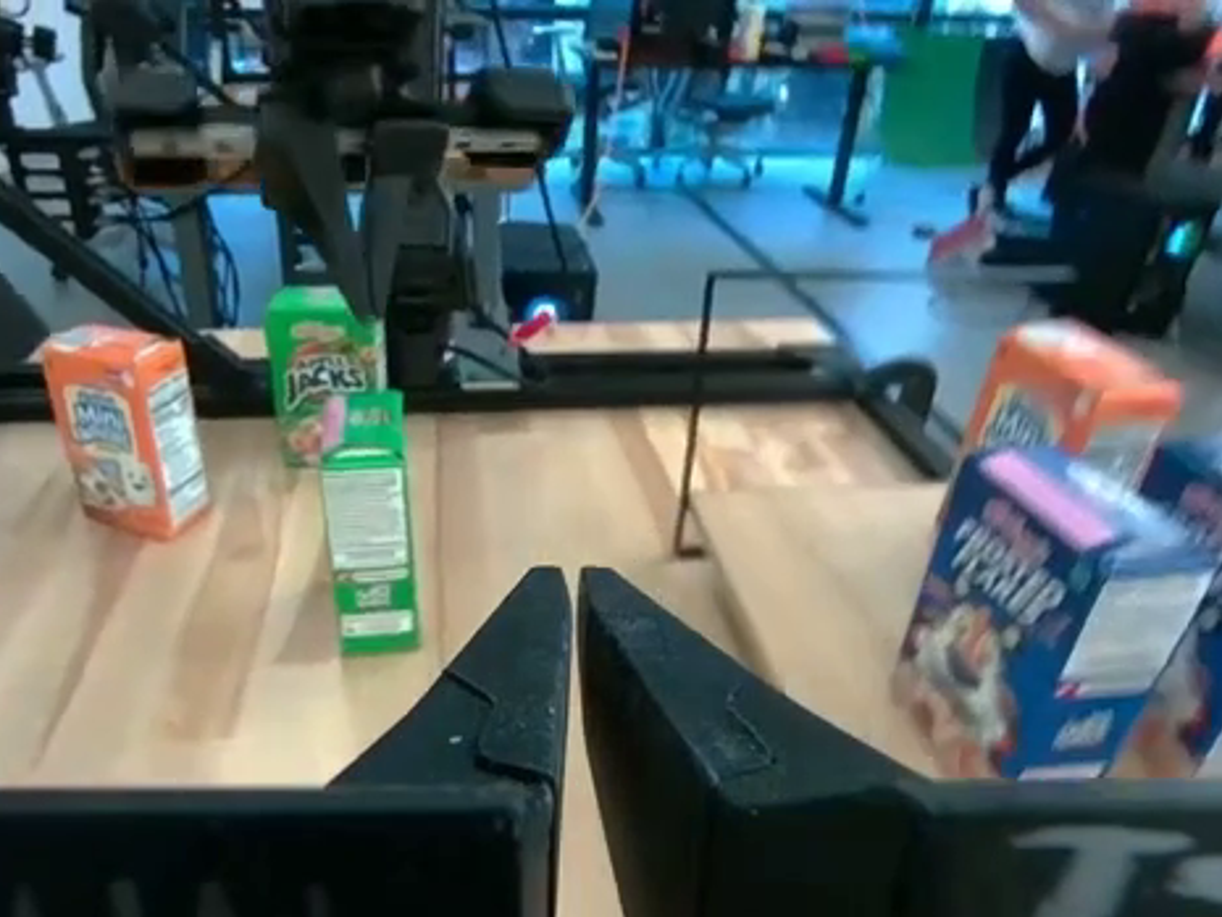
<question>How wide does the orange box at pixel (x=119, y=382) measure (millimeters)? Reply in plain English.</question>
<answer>The width of the orange box at pixel (x=119, y=382) is 82 millimeters.</answer>
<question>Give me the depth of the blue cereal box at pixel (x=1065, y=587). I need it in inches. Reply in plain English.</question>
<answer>The camera sees the blue cereal box at pixel (x=1065, y=587) at a depth of 10.7 inches.</answer>
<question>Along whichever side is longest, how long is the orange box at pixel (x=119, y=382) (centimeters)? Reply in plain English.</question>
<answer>Judging from the image, the orange box at pixel (x=119, y=382) is about 13.3 centimeters long.</answer>
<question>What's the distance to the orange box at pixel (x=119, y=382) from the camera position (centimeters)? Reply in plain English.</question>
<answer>The orange box at pixel (x=119, y=382) lies at roughly 49.4 centimeters from the camera.</answer>
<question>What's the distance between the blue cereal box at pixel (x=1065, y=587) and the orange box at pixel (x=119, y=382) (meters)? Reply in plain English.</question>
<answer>Measured point to point, the blue cereal box at pixel (x=1065, y=587) and the orange box at pixel (x=119, y=382) are 0.468 meters apart.</answer>
